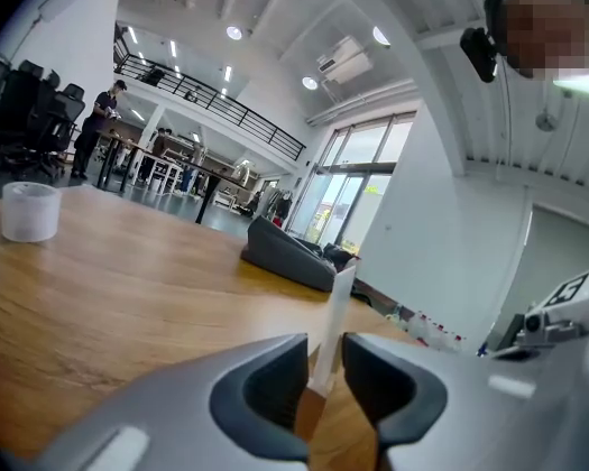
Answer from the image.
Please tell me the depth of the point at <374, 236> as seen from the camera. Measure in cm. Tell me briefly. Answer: The point at <374, 236> lies at roughly 277.1 centimeters from the camera.
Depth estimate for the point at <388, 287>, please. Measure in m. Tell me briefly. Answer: The z-distance from the camera to the point at <388, 287> is 2.252 meters.
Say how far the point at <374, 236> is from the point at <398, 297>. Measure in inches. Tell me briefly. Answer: The distance separating the point at <374, 236> and the point at <398, 297> is roughly 45.4 inches.
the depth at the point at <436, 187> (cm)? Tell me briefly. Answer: The z-distance from the camera to the point at <436, 187> is 202.4 centimeters.
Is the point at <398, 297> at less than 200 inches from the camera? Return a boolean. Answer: True
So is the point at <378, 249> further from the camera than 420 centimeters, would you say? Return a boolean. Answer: False
